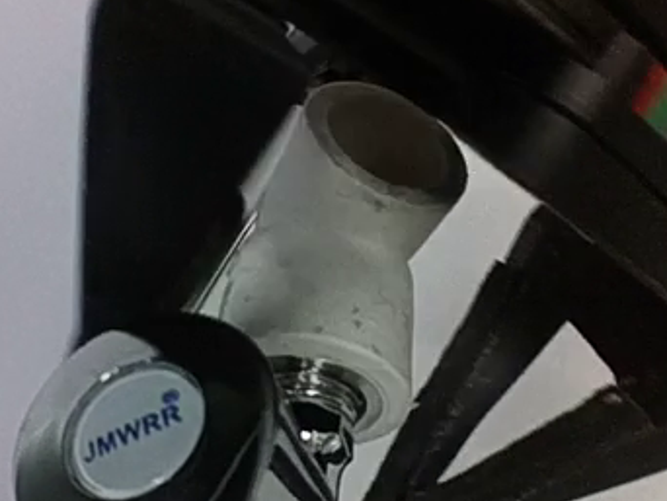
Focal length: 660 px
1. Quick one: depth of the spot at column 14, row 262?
That's 51.4 centimetres.
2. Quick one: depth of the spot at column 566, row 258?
That's 12.1 centimetres.
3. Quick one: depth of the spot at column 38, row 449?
That's 6.8 centimetres.
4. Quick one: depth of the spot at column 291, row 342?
That's 10.3 centimetres.
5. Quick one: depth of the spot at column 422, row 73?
That's 7.0 centimetres.
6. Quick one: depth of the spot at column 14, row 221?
That's 50.5 centimetres.
